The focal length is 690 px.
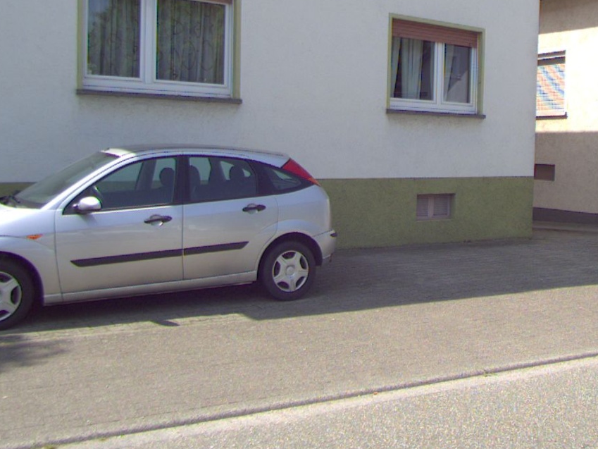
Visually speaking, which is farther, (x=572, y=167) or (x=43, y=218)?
(x=572, y=167)

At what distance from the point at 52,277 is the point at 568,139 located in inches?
509

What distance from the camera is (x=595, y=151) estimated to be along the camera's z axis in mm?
14998

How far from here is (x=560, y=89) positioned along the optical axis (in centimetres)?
1567

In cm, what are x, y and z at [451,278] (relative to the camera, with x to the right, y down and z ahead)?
(172, 58, 777)

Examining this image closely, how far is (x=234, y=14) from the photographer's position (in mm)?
8730

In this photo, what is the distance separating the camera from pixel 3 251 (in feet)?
19.5

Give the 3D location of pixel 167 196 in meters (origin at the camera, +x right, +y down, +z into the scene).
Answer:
(-1.17, -0.25, 6.38)

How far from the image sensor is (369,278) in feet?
25.2

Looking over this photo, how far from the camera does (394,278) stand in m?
7.73

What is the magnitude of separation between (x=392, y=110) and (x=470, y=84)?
1.78 meters

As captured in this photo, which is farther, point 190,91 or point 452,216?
point 452,216

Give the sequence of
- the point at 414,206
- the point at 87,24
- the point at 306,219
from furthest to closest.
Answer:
the point at 414,206
the point at 87,24
the point at 306,219

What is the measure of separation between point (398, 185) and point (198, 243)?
4.62 metres

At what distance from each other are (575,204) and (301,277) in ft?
34.9

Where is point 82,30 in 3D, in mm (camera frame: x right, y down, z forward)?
(-2507, -2170, 8164)

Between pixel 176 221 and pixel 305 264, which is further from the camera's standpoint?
pixel 305 264

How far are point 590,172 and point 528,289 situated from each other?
29.4ft

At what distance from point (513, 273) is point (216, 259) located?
12.1 ft

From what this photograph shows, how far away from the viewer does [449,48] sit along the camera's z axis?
36.7 feet

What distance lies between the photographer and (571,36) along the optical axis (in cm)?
1533

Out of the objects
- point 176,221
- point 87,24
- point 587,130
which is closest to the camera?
point 176,221

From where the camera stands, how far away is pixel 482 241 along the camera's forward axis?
420 inches
